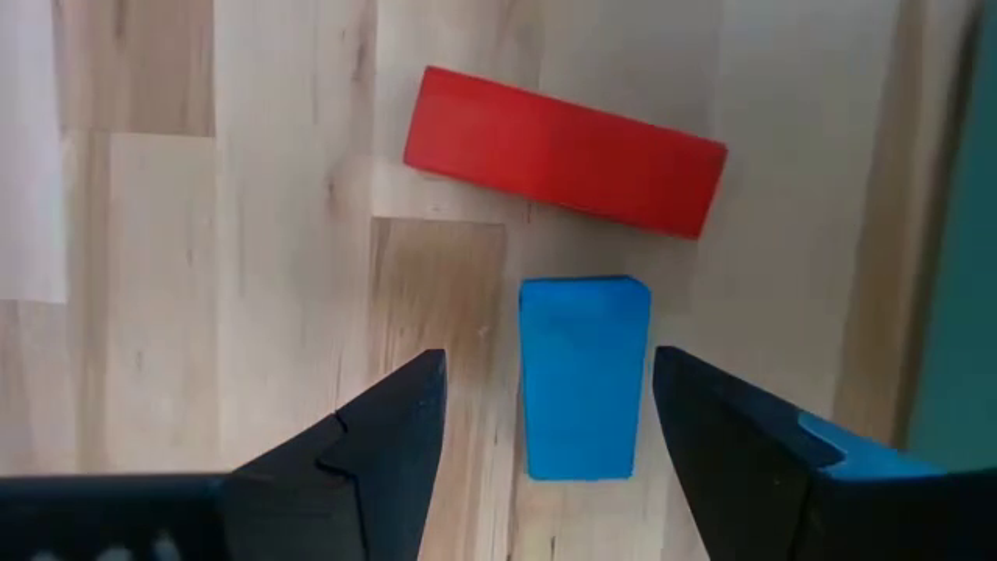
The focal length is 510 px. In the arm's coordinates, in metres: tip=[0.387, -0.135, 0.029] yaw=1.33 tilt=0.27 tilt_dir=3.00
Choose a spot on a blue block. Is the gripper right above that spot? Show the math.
Blue block: at (584, 396)
Spot straight below the gripper: (552, 354)
Offset right in the image: about 0.009 m
Offset up in the image: about -0.011 m
Image right, in the arm's axes = (cos(yaw), sin(yaw)) = (cos(1.33), sin(1.33)) = (0.238, 0.971)
Image up, in the arm's axes = (-sin(yaw), cos(yaw)) = (-0.971, 0.238)
Move = offset right * image right + offset up * image up = 0.009 * (0.238, 0.971) + (-0.011) * (-0.971, 0.238) = (0.013, 0.006) m
New position = tip + move = (0.387, -0.135) + (0.013, 0.006) = (0.400, -0.129) m
Length of the move = sqrt(0.013^2 + 0.006^2) = 0.014 m
Lined up (within 0.02 m)? 0.014 < 0.02, so yes
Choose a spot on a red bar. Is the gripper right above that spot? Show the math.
Red bar: at (564, 151)
Spot straight below the gripper: (552, 354)
Offset right in the image: about 0.002 m
Offset up in the image: about 0.049 m
Image right, in the arm's axes = (cos(yaw), sin(yaw)) = (cos(1.33), sin(1.33)) = (0.238, 0.971)
Image up, in the arm's axes = (-sin(yaw), cos(yaw)) = (-0.971, 0.238)
Move = offset right * image right + offset up * image up = 0.002 * (0.238, 0.971) + 0.049 * (-0.971, 0.238) = (-0.047, 0.014) m
New position = tip + move = (0.387, -0.135) + (-0.047, 0.014) = (0.340, -0.121) m
Length of the move = sqrt((-0.047)^2 + 0.014^2) = 0.049 m
Lined up (within 0.02 m)? 0.049 >= 0.02, so no
